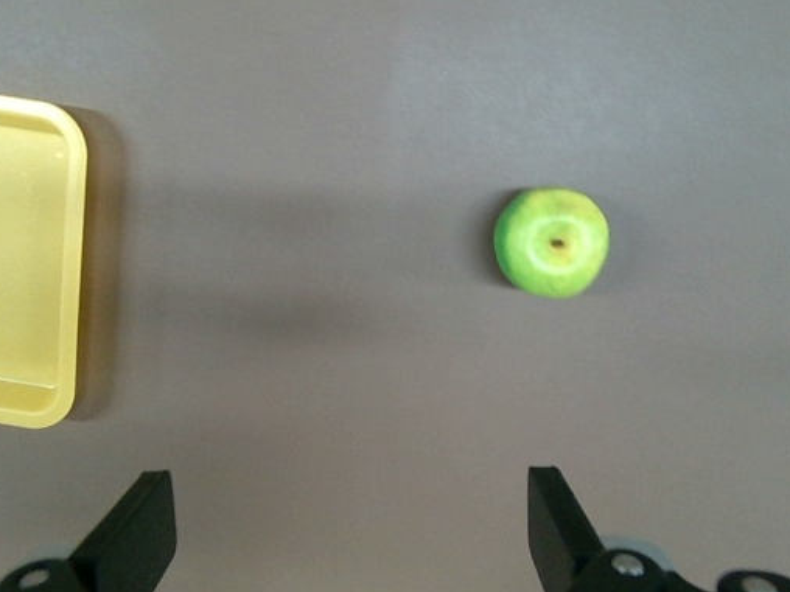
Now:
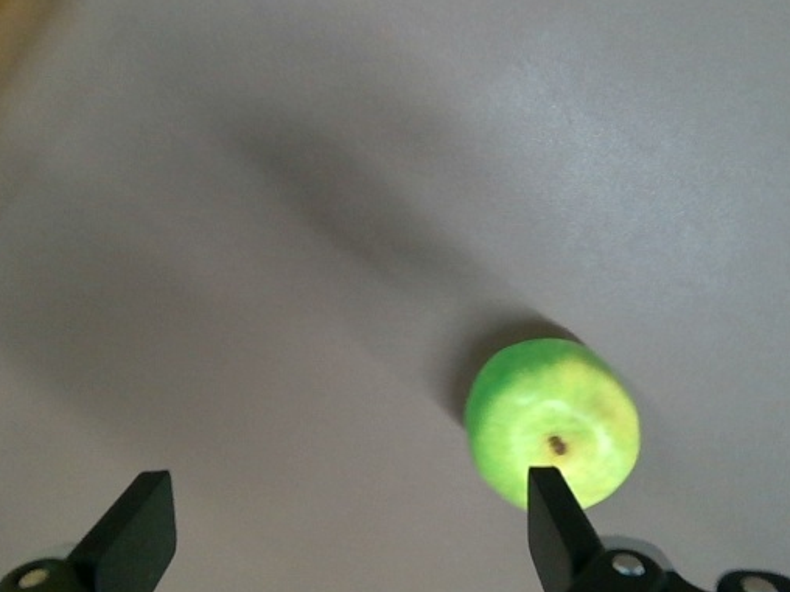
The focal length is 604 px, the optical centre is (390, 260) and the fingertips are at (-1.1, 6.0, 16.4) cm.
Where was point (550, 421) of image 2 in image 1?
[542, 231]
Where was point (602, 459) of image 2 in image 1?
[586, 234]
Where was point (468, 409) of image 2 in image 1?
[498, 261]
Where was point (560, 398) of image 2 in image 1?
[539, 215]
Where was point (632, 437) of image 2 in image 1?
[597, 214]
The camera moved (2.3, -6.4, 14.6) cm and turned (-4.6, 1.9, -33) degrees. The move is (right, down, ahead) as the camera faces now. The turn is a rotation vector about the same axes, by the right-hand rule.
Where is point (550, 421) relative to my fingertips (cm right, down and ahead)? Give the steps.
Match in image 1: (542, 231)
Lens distortion: small
Without the rotation = (542, 231) rotated by (4.6, -1.9, 33) degrees = (527, 267)
Parallax in y = 267 - 421 = -154 px
Pixels from centre = 267 - 260 = 7 px
Depth = (focal length * move down - pixels from centre * move ahead) / parallax = (604 * (-6.4) - 7 * 14.6) / (-154) = (-3865.6 - 102.2) / (-154) = -3967.8 / (-154) = 25.8 cm
Right of the camera = (x - centre x) * depth / focal length = (550 - 390) * 25.8 / 604 = 6.8 cm
Down from the camera = (y - centre y) * depth / focal length = (421 - 260) * 25.8 / 604 = 6.9 cm
Offset = (right, down, depth) - fingertips = (6.8, 6.9, 25.8) - (-1.1, 6.0, 16.4) = (7.9, 0.9, 9.4) cm
Between the fingers? no
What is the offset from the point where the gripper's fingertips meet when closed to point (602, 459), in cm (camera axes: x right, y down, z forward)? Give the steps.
Match in image 1: (586, 234)
Lens distortion: small
Without the rotation = (586, 234) rotated by (4.6, -1.9, 33) degrees = (561, 293)
Parallax in y = 293 - 459 = -166 px
Pixels from centre = 293 - 260 = 33 px
Depth = (focal length * move down - pixels from centre * move ahead) / parallax = (604 * (-6.4) - 33 * 14.6) / (-166) = (-3865.6 - 481.8) / (-166) = -4347.4 / (-166) = 26.2 cm
Right of the camera = (x - centre x) * depth / focal length = (602 - 390) * 26.2 / 604 = 9.2 cm
Down from the camera = (y - centre y) * depth / focal length = (459 - 260) * 26.2 / 604 = 8.6 cm
Offset = (right, down, depth) - fingertips = (9.2, 8.6, 26.2) - (-1.1, 6.0, 16.4) = (10.3, 2.6, 9.8) cm
Between the fingers? no
